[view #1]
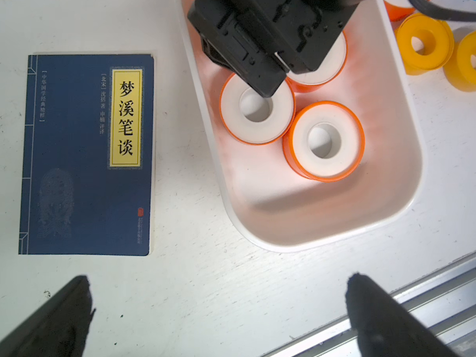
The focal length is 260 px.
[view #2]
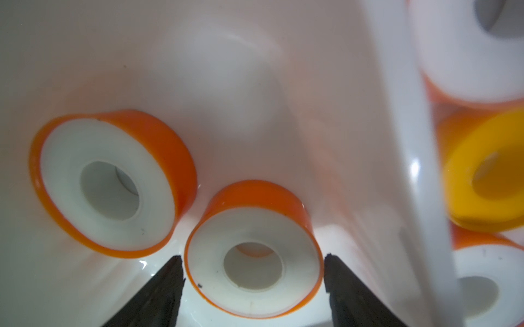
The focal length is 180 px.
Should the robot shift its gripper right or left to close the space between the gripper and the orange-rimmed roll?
left

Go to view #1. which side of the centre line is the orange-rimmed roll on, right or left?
right

